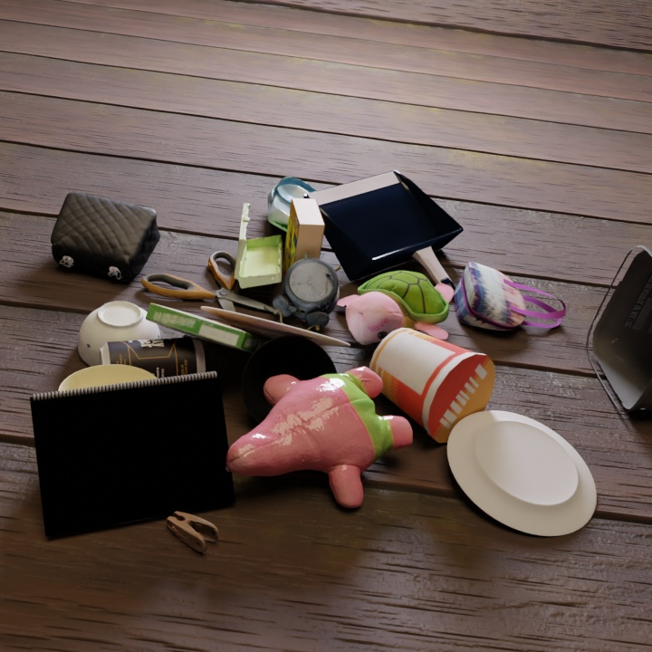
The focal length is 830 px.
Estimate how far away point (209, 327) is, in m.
1.095
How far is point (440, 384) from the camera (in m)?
1.024
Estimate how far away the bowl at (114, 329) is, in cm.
113.6
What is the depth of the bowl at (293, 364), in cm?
106.6
